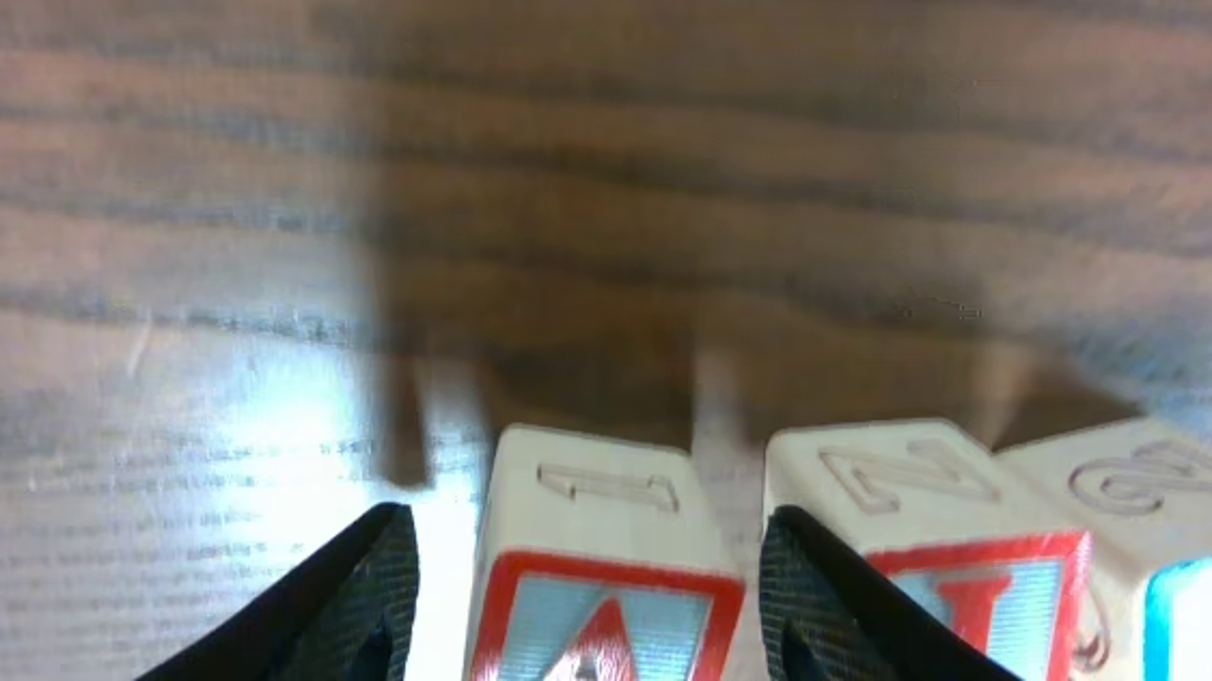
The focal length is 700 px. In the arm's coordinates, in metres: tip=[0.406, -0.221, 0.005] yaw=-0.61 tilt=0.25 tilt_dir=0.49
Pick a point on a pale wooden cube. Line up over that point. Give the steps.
Pale wooden cube: pixel (1169, 501)
Where the gripper would land: (576, 542)
Offset right in the picture ≈ 0.079 m
Offset up in the picture ≈ 0.008 m
Picture right, in the arm's axes = (cos(yaw), sin(yaw)) = (cos(-0.61), sin(-0.61)) = (0.820, -0.573)
Picture up, in the arm's axes = (-sin(yaw), cos(yaw)) = (0.573, 0.820)
Move = offset right × picture right + offset up × picture up = 0.079 × (0.820, -0.573) + 0.008 × (0.573, 0.820) = (0.069, -0.039) m
Target = tip + move = (0.406, -0.221) + (0.069, -0.039) = (0.475, -0.260) m
Distance to move = √(0.069² + (-0.039)²) = 0.079 m
Lined up before moving (within 0.02 m)? 0.079 ≥ 0.02, so no
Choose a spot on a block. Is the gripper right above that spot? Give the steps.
Block: pixel (896, 483)
Where the gripper would land: (576, 542)
Offset right in the picture ≈ 0.041 m
Offset up in the picture ≈ 0.011 m
Picture right, in the arm's axes = (cos(yaw), sin(yaw)) = (cos(-0.61), sin(-0.61)) = (0.820, -0.573)
Picture up, in the arm's axes = (-sin(yaw), cos(yaw)) = (0.573, 0.820)
Move = offset right × picture right + offset up × picture up = 0.041 × (0.820, -0.573) + 0.011 × (0.573, 0.820) = (0.040, -0.014) m
Target = tip + move = (0.406, -0.221) + (0.040, -0.014) = (0.446, -0.235) m
Distance to move = √(0.040² + (-0.014)²) = 0.042 m
Lined up (within 0.02 m)? 0.042 ≥ 0.02, so no
